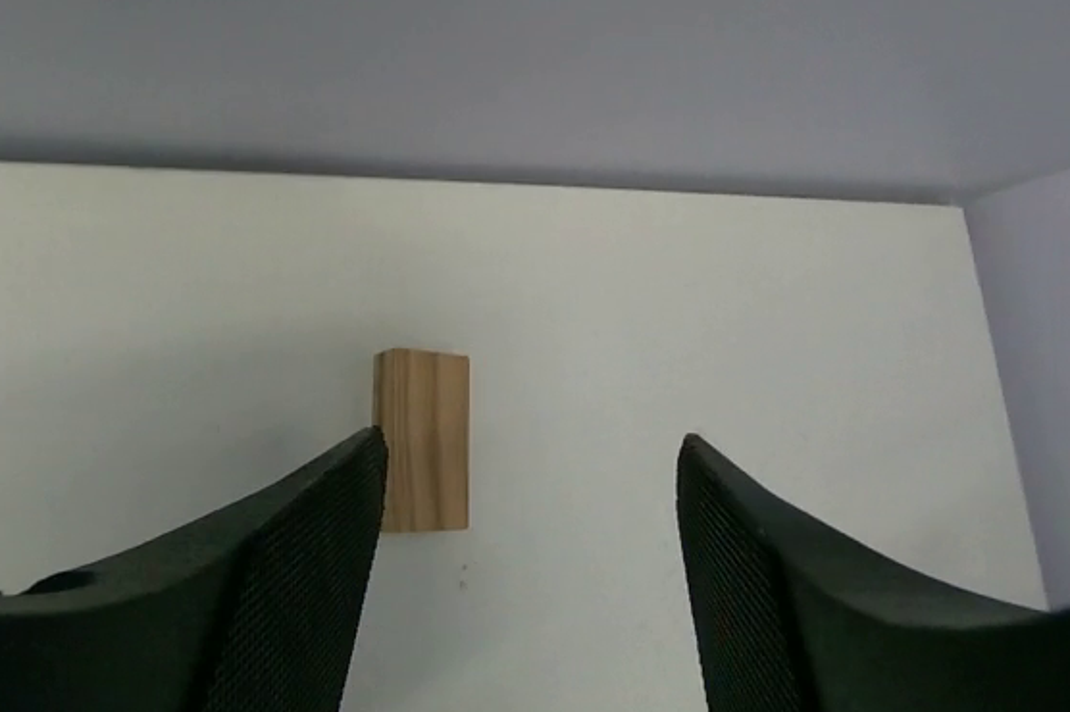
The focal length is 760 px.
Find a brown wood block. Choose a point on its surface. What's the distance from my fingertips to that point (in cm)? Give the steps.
Where the fingertips would meet: at (527, 442), depth ~ 14.9 cm
Brown wood block: at (420, 391), depth ~ 25.3 cm
Ahead = object depth - fingertip depth = 25.3 - 14.9 = 10.4 cm
Right of the fingertips ~ -4.0 cm
Down from the fingertips ~ -0.5 cm
Straight-line distance = sqrt(ahead**2 + right**2 + down**2) = sqrt(10.4**2 + (-4.0)**2 + (-0.5)**2) = 11.2 cm
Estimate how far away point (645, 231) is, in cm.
35.3
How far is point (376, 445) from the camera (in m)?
0.144
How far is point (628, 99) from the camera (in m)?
0.263
